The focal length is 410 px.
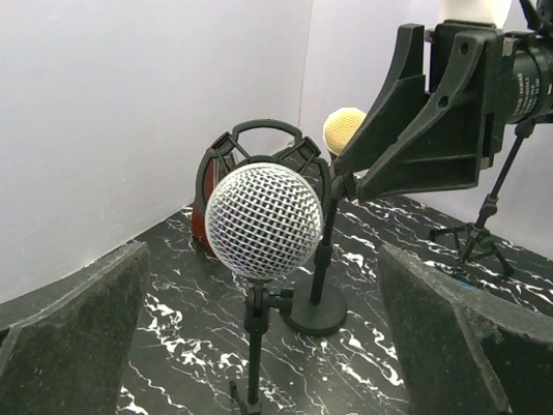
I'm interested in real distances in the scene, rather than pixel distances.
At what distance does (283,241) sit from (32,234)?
595mm

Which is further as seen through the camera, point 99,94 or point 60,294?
point 99,94

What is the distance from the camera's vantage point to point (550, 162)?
757 millimetres

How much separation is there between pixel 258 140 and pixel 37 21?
0.568 m

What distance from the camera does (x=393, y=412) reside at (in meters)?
0.550

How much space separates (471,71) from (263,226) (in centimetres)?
16.9

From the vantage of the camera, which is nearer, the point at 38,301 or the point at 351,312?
the point at 38,301

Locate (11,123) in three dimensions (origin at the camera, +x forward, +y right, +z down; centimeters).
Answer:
(53.3, -35.7, -11.3)

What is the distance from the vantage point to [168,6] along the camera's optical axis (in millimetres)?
649

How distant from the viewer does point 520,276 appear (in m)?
0.769

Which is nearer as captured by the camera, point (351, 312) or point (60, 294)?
point (60, 294)

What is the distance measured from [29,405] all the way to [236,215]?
10.4 cm

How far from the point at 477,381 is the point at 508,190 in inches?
34.02

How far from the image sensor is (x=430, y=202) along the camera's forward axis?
0.941m

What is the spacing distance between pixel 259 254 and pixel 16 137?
527 millimetres

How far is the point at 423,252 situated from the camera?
805mm

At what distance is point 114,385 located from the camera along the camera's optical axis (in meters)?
0.117

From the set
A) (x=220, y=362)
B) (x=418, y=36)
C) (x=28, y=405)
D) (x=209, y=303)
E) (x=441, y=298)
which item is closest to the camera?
(x=28, y=405)

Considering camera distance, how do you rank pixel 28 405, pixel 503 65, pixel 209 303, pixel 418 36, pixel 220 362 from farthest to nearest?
1. pixel 209 303
2. pixel 220 362
3. pixel 418 36
4. pixel 503 65
5. pixel 28 405

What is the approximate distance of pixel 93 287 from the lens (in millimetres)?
102

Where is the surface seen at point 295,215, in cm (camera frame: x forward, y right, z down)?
(17.1, 0.8, 0.3)

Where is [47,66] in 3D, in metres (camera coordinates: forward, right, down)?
(0.540, -0.313, -0.192)

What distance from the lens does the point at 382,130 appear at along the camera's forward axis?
317mm
